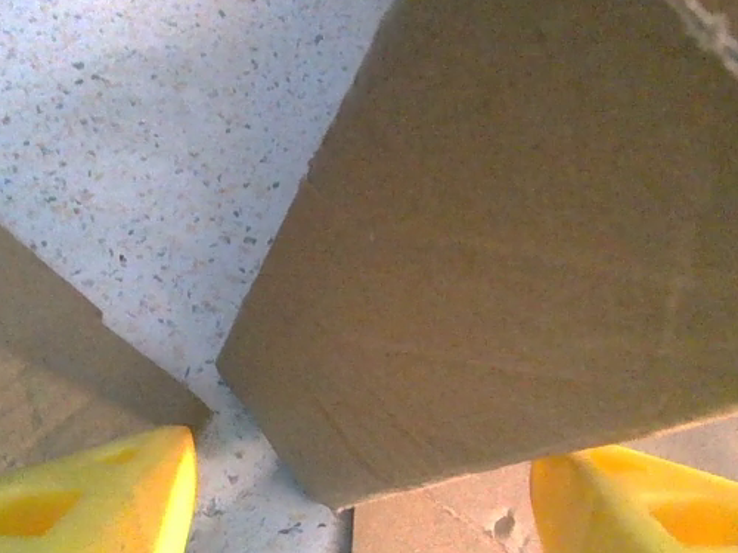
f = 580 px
Depth to the spot at pixel (381, 190), please. Answer: 7.5 centimetres
How far is it from the spot at pixel (465, 121) over to the spot at pixel (95, 350)? Answer: 15.5 centimetres
Work out how far the spot at pixel (483, 205) is from the camera's viewpoint. Answer: 6.5 centimetres
Say how far the spot at pixel (381, 190) is from the spot at pixel (642, 81). Answer: 3.5 centimetres
Given the spot at pixel (465, 121) and the spot at pixel (95, 350), return the one closer to the camera. Answer: the spot at pixel (465, 121)
Estimate the camera's range to the spot at pixel (442, 75). Answer: 6.0 centimetres
